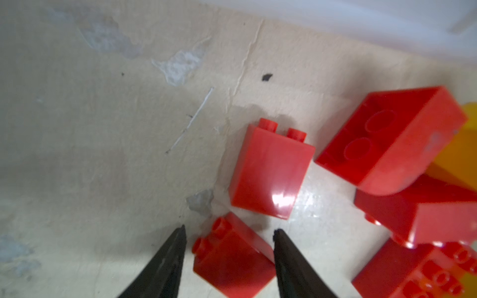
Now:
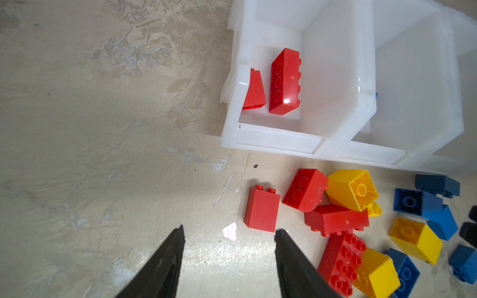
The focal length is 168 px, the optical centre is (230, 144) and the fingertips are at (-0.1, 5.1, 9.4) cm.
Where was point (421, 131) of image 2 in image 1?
out of view
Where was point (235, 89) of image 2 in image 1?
out of view
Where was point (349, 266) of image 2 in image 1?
[429, 292]
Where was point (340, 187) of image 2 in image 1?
out of view
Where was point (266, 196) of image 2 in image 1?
[282, 145]
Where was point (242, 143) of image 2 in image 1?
out of view
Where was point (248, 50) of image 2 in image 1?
out of view
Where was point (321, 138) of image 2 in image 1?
out of view
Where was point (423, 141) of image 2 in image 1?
out of view
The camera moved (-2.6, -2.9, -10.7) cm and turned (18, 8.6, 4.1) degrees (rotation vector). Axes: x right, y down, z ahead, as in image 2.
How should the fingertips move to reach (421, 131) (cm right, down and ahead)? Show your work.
Match in image 1: out of view, so can't triangulate
Depth ≈ 19.1 cm
Right of the camera ≈ 21.8 cm
Down from the camera ≈ -1.3 cm
Offset = (right, down, depth) - fingertips = (21.8, -1.3, 19.1) - (-0.1, 5.1, 9.4) = (21.9, -6.4, 9.7) cm
Between the fingers? no
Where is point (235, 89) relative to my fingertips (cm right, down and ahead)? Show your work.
Match in image 1: out of view, so can't triangulate
Depth ≈ 12.8 cm
Right of the camera ≈ 0.3 cm
Down from the camera ≈ -4.0 cm
Offset = (right, down, depth) - fingertips = (0.3, -4.0, 12.8) - (-0.1, 5.1, 9.4) = (0.4, -9.1, 3.4) cm
Between the fingers? no
